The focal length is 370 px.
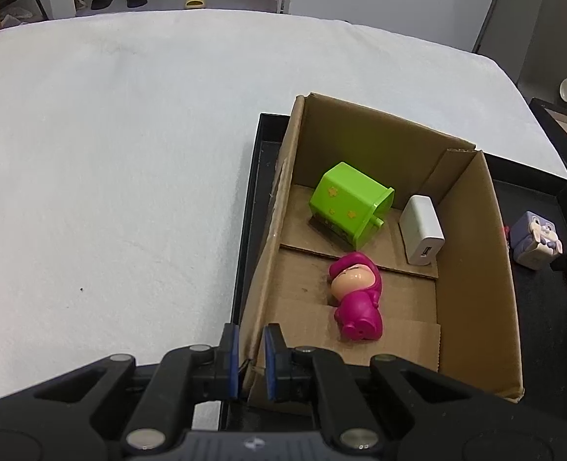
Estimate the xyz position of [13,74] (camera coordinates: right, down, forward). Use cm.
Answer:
(-41.7, -25.6, 42.4)

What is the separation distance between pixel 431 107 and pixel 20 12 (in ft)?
5.491

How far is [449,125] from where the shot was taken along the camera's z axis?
1.449ft

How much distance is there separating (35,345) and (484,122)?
595 millimetres

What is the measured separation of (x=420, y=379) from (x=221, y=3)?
6.600 feet

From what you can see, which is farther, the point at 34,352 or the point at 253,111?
the point at 253,111

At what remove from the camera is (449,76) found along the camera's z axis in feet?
1.740

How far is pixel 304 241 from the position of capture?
285 millimetres

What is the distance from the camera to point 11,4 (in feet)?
3.225

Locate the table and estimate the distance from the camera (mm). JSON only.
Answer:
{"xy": [60, 162], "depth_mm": 322}

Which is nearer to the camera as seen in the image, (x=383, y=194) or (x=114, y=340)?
(x=114, y=340)

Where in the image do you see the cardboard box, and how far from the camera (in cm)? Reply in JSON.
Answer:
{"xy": [497, 290], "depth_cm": 20.3}

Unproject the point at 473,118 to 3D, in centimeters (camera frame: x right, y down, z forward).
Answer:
(27.8, -16.3, 46.5)

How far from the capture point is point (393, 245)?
0.295 m

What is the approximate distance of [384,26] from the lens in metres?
1.395

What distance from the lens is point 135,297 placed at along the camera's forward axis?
0.250 metres

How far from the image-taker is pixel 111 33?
50.6 cm

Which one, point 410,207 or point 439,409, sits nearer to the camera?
point 439,409

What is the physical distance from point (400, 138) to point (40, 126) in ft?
1.273
